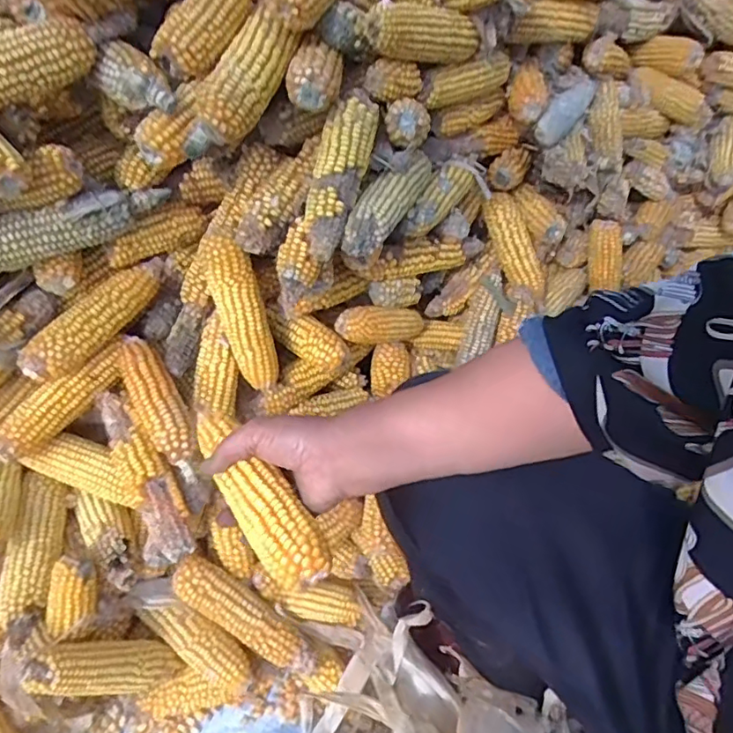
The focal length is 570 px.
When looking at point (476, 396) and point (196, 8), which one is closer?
point (476, 396)

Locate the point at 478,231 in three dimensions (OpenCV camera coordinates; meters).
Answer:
(0.170, -0.205, 0.856)

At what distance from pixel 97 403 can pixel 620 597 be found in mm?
523

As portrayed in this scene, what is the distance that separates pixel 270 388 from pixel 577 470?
0.362 meters

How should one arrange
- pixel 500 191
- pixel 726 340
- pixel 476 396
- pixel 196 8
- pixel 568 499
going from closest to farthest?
1. pixel 726 340
2. pixel 476 396
3. pixel 568 499
4. pixel 196 8
5. pixel 500 191

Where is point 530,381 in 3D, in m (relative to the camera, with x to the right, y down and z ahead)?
(0.103, 0.009, 0.353)

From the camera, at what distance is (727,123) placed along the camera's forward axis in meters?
0.957

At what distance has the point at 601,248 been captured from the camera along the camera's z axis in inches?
32.97

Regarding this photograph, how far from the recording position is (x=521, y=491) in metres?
0.419

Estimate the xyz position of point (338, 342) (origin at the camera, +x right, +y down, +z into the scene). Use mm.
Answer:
(-33, -29, 665)

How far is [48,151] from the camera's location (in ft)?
1.616

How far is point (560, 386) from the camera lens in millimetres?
340

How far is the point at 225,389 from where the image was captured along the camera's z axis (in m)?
0.619

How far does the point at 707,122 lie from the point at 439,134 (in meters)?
0.543

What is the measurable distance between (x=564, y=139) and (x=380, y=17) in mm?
354

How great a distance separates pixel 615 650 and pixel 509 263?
0.520m

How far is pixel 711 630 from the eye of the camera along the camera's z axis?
28.9 centimetres

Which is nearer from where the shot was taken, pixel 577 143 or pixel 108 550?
pixel 108 550

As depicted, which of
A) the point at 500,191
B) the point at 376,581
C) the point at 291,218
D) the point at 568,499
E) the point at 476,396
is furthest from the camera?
the point at 500,191

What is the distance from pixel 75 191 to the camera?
51.3 cm

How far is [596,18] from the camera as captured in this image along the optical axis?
0.700 meters

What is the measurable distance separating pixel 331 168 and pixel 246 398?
0.869 feet

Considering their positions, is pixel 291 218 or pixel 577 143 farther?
pixel 577 143
